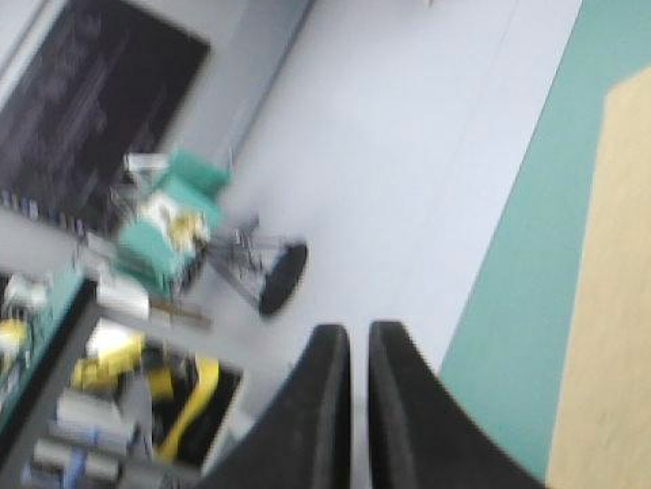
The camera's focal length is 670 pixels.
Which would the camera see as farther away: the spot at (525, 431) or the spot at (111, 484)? The spot at (111, 484).
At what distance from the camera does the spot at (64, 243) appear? About 4.4 meters.
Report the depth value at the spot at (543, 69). About 2.2 meters.
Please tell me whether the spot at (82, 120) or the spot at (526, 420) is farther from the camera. The spot at (82, 120).
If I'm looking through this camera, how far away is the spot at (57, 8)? About 4.4 meters.
